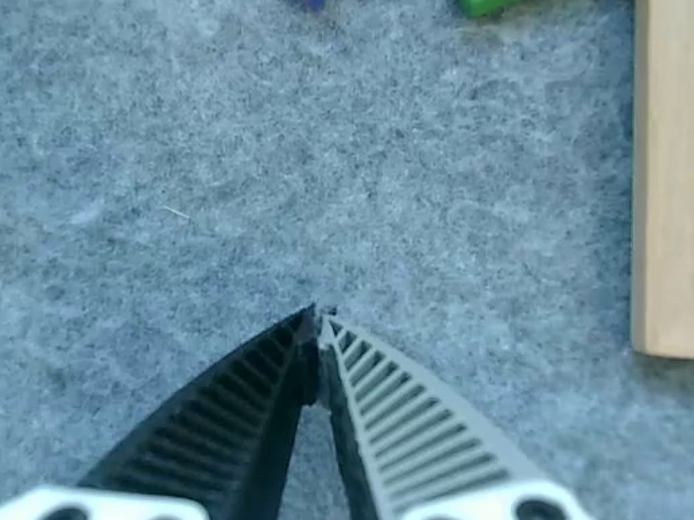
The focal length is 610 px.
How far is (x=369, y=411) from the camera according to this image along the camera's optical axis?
96mm

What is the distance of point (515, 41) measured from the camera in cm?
12.9

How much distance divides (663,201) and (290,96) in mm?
79

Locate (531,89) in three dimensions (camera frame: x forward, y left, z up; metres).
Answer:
(0.129, -0.039, 0.036)

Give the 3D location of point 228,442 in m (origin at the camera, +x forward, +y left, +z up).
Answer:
(0.093, 0.018, -0.027)

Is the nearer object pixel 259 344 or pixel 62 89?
pixel 259 344

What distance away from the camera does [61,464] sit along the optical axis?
0.454 feet

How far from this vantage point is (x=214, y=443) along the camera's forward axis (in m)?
0.092

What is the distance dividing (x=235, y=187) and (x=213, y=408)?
5.5 centimetres

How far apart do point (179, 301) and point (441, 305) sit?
5.8 cm

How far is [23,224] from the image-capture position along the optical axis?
0.463 feet

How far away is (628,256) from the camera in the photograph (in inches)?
4.94

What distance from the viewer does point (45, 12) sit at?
142mm

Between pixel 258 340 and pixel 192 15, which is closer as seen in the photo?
pixel 258 340

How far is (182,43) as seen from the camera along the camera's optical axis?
0.138m

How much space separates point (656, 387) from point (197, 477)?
0.091 meters

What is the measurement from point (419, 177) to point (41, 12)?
0.322ft

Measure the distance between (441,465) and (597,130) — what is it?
0.262 ft

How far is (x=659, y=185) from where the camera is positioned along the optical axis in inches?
4.62

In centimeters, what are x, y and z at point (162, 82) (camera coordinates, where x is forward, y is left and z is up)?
(13.8, 4.2, 4.1)
